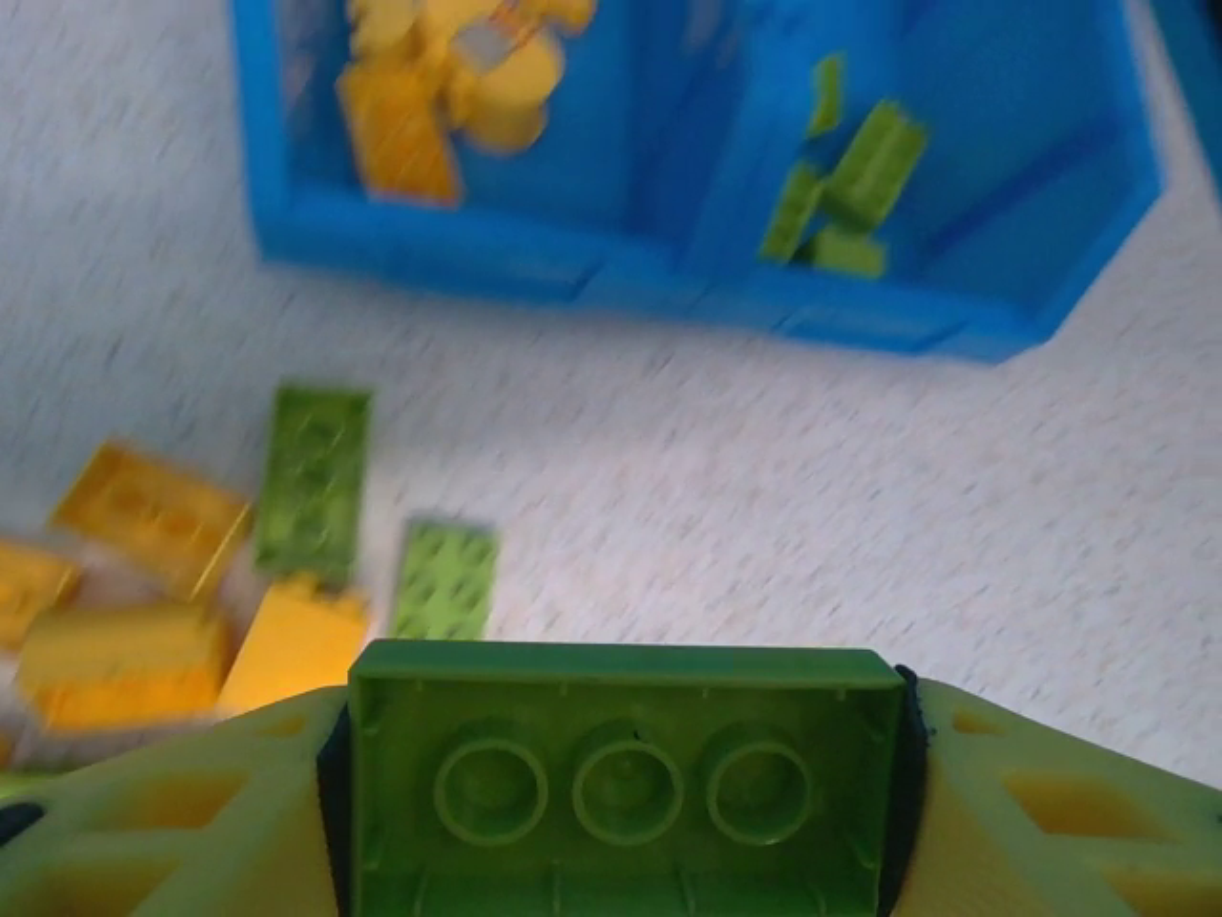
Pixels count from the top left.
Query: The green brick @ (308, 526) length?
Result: 61 millimetres.
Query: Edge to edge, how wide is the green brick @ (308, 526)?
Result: 30 millimetres.
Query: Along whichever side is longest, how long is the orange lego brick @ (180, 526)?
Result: 50 millimetres.
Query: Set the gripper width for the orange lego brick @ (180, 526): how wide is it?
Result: 30 millimetres.
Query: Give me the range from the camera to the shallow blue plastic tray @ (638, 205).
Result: 313 millimetres.
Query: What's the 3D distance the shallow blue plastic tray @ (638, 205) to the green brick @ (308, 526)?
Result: 184 millimetres.
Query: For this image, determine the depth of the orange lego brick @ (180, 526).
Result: 228 millimetres.
